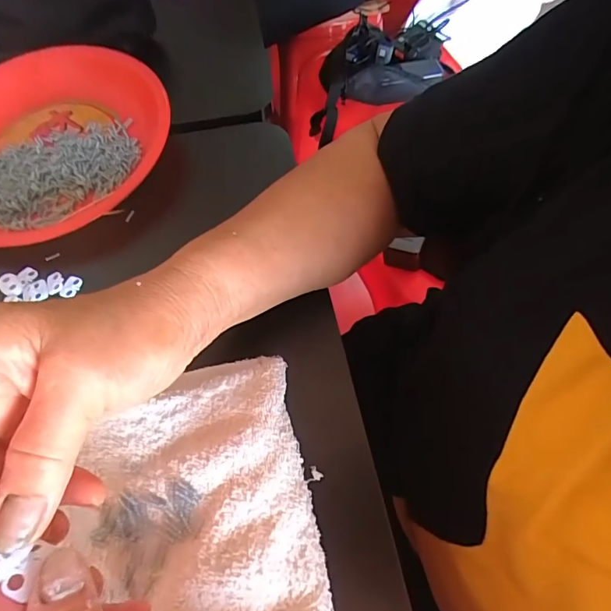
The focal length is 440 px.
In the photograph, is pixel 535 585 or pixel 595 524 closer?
pixel 595 524

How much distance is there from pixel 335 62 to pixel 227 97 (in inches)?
14.11

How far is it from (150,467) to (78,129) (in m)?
0.322

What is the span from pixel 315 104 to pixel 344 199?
816mm

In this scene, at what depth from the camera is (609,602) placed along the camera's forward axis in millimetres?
203

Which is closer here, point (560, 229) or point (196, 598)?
point (196, 598)

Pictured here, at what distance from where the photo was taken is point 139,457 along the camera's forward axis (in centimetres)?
25.7

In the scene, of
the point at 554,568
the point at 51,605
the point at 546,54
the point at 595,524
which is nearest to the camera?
the point at 51,605

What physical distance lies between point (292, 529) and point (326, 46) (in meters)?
1.171

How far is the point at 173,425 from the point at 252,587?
0.095 m

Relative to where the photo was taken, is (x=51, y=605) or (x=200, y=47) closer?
(x=51, y=605)

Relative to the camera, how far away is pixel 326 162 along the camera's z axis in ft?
0.974

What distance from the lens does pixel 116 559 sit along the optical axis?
0.234 m

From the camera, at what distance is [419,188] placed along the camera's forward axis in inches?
12.84

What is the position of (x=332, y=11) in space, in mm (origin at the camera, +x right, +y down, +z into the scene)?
(62, -699, 1002)

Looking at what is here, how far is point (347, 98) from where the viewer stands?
0.793 metres

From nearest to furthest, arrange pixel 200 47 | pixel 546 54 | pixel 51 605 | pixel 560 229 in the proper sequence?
pixel 51 605, pixel 546 54, pixel 560 229, pixel 200 47

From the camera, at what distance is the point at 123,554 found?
235mm

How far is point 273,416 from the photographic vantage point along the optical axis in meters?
0.260

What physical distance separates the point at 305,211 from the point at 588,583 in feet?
0.752

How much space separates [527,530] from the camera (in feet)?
0.783

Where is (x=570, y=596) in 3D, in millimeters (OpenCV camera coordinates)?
(122, 135, 221)

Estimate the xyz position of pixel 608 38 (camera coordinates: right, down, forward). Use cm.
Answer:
(16.3, -14.5, 23.9)
